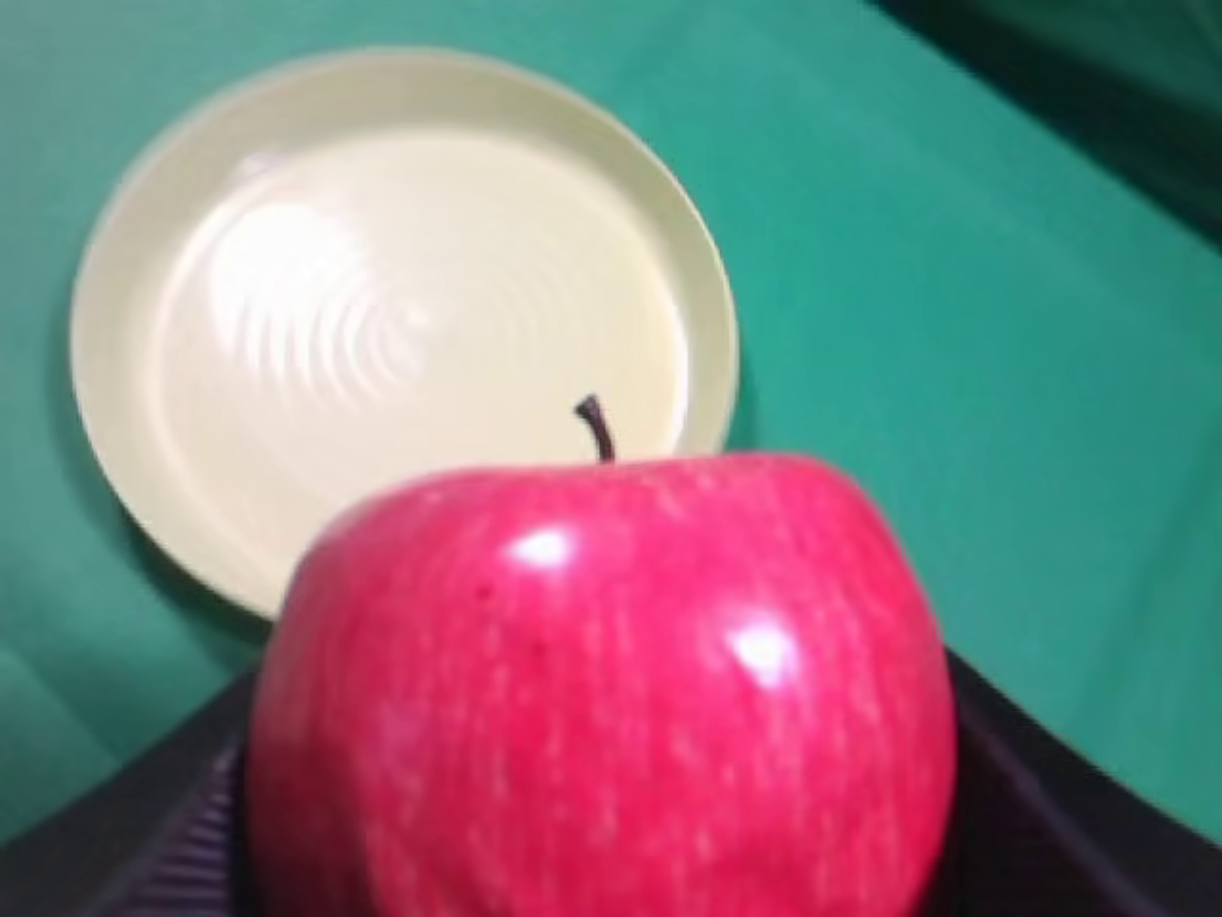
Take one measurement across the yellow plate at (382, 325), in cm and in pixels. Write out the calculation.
Physical size ≈ 18.2 cm
Opposite edges: (83, 416), (680, 190)
Apparent size = sqrt((680 - 83)^2 + (416 - 190)^2) = 638 px
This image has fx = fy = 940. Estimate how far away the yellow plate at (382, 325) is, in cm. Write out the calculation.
Distance = focal length * physical size / apparent size = 940 * 18.2 / 638 = 26.8 cm
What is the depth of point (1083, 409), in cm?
31.1
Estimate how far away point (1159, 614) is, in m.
0.282
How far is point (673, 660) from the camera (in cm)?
7.2
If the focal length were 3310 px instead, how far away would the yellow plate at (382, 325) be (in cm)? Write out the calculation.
Distance = focal length * physical size / apparent size = 3310 * 18.2 / 638 = 94.4 cm
